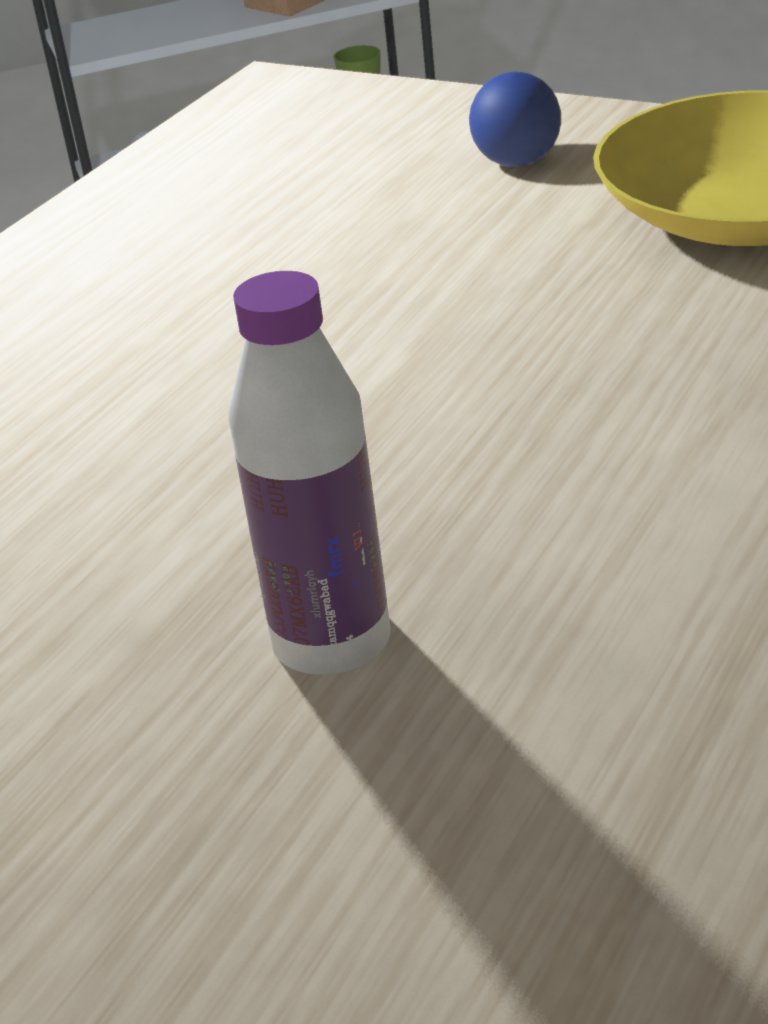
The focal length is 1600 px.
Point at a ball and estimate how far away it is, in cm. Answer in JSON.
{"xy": [515, 119], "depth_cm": 95.4}
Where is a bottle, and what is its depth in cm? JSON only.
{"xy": [306, 481], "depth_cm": 57.5}
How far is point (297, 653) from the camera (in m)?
0.627
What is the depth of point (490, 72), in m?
3.360
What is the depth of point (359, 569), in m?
0.607
